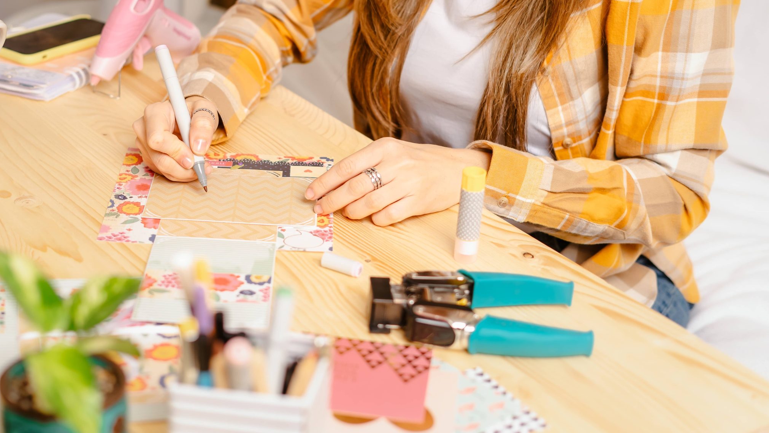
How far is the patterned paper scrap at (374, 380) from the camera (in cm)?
64.2
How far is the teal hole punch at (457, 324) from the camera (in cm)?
70.6
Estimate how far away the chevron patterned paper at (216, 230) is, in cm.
84.8
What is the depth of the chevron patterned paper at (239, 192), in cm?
90.5
